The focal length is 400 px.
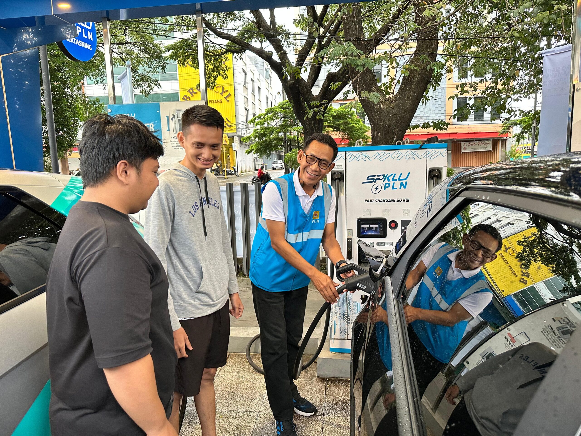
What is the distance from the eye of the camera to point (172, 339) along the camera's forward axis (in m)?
1.42

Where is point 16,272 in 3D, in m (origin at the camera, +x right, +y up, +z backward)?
(-1.07, -0.21, -1.56)

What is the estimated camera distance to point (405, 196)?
3.11 m

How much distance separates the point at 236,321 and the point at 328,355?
1395 mm

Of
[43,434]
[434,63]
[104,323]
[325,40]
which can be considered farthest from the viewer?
[325,40]

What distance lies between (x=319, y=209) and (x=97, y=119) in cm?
156

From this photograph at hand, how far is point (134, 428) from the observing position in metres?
1.19

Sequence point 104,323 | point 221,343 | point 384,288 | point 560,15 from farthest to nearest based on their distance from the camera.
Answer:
point 560,15
point 221,343
point 384,288
point 104,323

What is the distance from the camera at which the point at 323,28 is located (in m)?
9.30

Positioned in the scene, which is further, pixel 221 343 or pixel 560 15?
pixel 560 15

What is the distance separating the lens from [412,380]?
1.08 meters

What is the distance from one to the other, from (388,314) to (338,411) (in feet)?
5.31

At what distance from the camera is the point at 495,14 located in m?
7.11

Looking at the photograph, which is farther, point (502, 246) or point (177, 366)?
point (177, 366)

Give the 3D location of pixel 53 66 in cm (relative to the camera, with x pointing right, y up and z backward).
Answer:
(-657, 419, -1105)

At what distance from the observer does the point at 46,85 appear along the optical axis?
6621 mm

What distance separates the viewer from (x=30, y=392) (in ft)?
4.33

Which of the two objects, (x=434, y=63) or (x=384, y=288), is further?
(x=434, y=63)

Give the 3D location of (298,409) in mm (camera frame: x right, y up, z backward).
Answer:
(52, -1310, -2732)

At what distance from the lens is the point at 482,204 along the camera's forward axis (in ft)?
3.90

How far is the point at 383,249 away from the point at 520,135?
6.02 meters

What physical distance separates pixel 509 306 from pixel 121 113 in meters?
4.64

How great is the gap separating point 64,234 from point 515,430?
116cm
